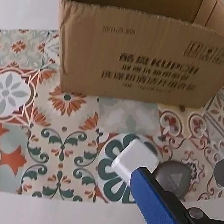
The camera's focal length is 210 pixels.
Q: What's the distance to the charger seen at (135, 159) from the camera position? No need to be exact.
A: 243 mm
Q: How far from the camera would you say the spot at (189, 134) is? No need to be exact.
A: 314 mm
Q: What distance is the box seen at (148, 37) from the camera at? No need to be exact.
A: 207 mm
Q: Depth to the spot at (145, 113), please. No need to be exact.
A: 314 mm
